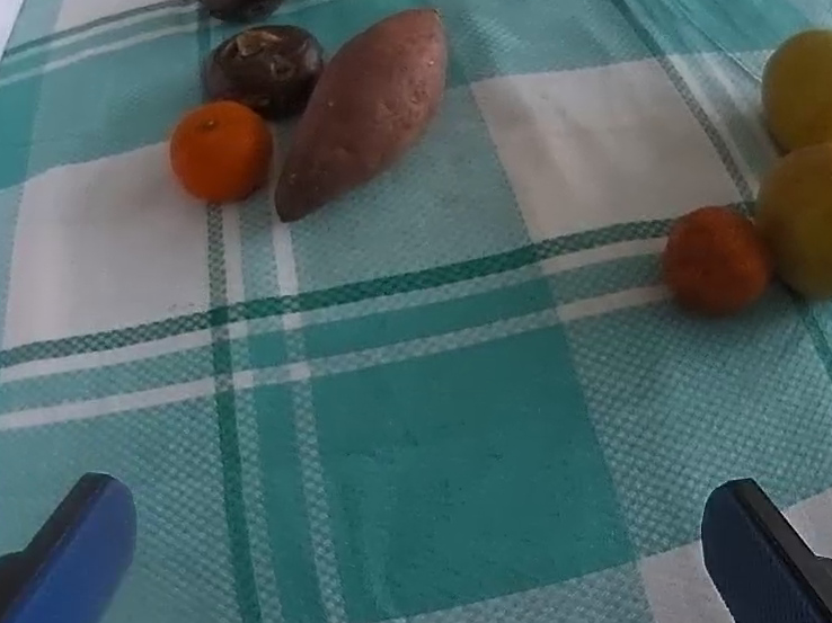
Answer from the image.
7 cm of clearance, enough for the sweet potato at (375, 99)? Reply YES or NO.
=> YES
Give me the range from the camera to the small orange at (219, 145). I need it in cm. Digits only.
=> 21.1
Find the distance between the sweet potato at (375, 99) and the camera. I need it in cm. Digits only.
=> 20.7
What's the length of the vector from the small orange at (219, 145) to the sweet potato at (375, 99) in cm? Digits only.
=> 5.2
